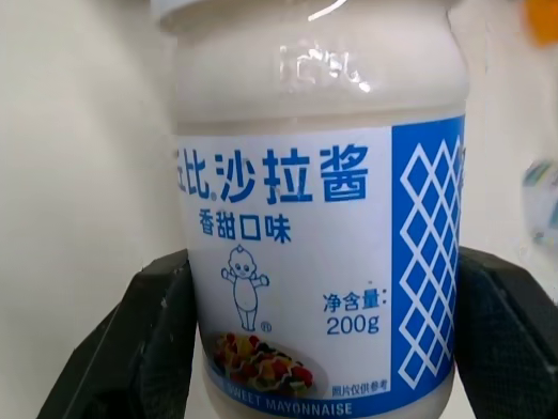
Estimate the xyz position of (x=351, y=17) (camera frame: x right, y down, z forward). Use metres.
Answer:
(0.010, -0.027, 0.060)

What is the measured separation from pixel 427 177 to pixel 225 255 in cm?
3.5

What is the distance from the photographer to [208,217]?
7.0cm

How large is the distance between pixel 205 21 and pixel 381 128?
3.1 cm

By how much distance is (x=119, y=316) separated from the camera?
6.8cm

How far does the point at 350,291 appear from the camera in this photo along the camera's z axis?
0.07 m

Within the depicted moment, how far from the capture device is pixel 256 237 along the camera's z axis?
2.60 inches

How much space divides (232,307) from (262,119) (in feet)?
0.10

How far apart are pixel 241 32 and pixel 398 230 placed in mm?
38

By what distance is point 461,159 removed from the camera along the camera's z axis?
73mm

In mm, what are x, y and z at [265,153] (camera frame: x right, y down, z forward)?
(-2, -8, 62)

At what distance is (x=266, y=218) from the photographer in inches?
2.54

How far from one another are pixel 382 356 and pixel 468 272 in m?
0.03

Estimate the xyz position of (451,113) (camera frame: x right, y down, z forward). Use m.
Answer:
(0.028, -0.015, 0.068)

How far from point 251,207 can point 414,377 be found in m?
0.04

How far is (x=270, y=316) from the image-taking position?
0.07 m

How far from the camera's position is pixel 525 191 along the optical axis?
1.293ft

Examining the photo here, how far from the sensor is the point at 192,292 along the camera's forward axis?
0.276ft
